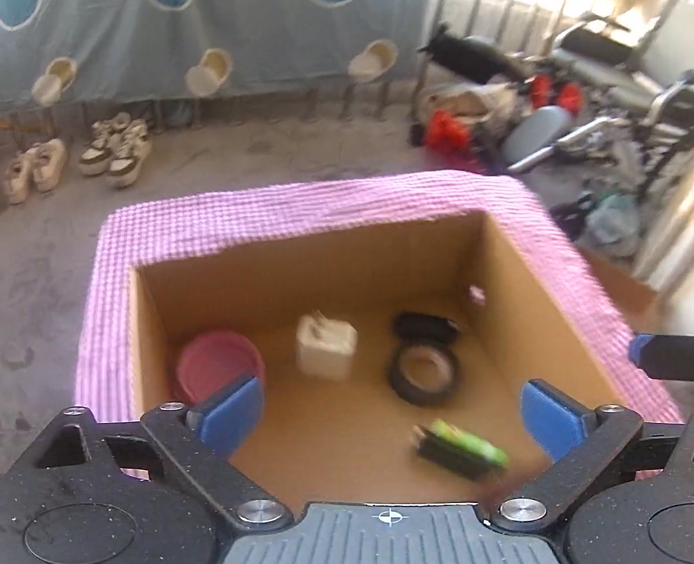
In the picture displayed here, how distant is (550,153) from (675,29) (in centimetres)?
87.0

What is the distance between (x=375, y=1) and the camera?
1243mm

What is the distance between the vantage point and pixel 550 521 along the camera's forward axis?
0.191ft

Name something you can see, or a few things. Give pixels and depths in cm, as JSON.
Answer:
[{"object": "pink-and-white checked cloth", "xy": [297, 215], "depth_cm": 51.2}, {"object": "wheelchair", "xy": [683, 112], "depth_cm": 93.1}, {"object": "open cardboard box", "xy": [539, 301], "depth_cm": 33.0}, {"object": "pink bowl", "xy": [219, 361], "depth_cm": 35.5}, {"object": "white power adapter", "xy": [325, 345], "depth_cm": 34.2}, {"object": "grey concrete floor", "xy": [272, 153], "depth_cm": 139.3}]

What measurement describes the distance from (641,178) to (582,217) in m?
0.233

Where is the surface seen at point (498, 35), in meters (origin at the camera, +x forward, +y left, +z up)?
(1.471, -0.568, 0.969)

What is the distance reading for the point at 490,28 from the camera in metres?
1.446

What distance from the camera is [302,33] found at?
1276mm

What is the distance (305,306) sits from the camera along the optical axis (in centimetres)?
39.0

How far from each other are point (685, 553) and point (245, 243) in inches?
12.28

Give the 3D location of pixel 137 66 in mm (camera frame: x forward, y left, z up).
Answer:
(1183, 685, 674)

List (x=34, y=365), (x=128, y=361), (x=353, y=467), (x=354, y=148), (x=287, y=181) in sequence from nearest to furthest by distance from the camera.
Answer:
(x=353, y=467) → (x=128, y=361) → (x=34, y=365) → (x=287, y=181) → (x=354, y=148)

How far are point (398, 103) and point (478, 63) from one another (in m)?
0.602

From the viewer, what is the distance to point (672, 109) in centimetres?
91.9

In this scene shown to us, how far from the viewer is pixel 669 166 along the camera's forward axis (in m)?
1.032

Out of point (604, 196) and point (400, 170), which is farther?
point (400, 170)

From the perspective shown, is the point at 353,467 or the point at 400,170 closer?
the point at 353,467

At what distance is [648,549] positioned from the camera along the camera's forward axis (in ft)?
0.150
